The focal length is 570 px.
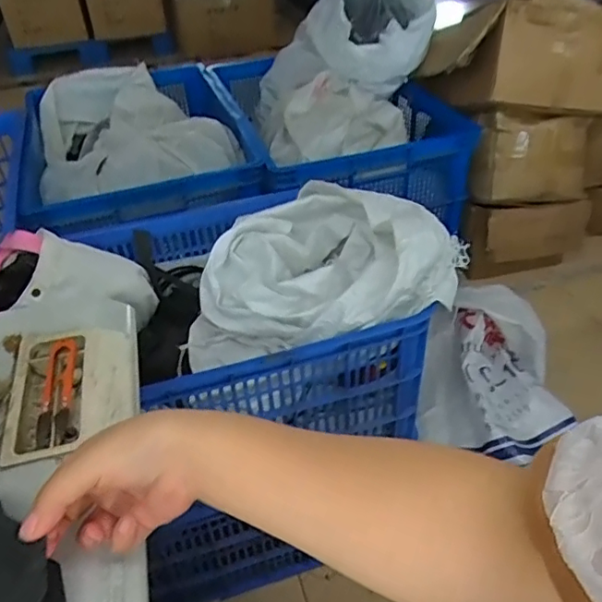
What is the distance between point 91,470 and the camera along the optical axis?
0.346 meters

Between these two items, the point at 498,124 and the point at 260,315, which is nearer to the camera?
the point at 260,315

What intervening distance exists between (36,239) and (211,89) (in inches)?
40.81

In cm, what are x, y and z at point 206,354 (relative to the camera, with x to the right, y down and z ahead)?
(-13.4, 7.5, 81.1)

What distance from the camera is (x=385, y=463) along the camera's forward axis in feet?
1.105

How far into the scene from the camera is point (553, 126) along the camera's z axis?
1439 millimetres

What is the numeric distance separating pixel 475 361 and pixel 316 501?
81.9 cm

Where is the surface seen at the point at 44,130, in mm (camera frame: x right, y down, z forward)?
(-702, -467, 1566)

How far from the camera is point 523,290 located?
62.95 inches

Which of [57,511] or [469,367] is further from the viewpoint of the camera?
[469,367]

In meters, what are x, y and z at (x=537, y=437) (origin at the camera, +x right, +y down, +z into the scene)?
(0.422, 0.243, 1.017)

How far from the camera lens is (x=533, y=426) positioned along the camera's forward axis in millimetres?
1045

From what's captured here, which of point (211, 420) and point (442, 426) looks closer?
point (211, 420)

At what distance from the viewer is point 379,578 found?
320 millimetres

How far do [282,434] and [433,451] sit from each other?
94 millimetres

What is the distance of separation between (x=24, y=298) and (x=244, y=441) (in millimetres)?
488

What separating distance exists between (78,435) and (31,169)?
100.2 centimetres

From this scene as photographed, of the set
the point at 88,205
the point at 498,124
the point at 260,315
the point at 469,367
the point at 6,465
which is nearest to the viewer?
the point at 6,465

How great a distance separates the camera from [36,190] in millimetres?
1273

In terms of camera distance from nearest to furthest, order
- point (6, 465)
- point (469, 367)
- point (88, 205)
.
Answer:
point (6, 465)
point (469, 367)
point (88, 205)

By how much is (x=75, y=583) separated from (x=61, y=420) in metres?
0.154

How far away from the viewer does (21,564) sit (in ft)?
1.072

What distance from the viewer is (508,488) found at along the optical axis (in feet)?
1.016
